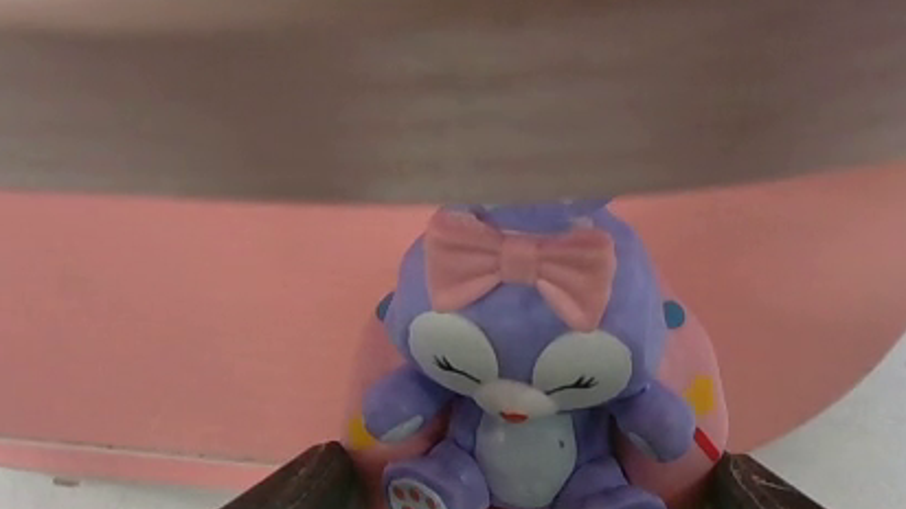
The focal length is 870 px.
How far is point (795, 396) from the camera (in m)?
0.172
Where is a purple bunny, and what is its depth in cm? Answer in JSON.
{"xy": [525, 314], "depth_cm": 10.7}
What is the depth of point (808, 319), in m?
0.175
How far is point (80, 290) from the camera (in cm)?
18.6
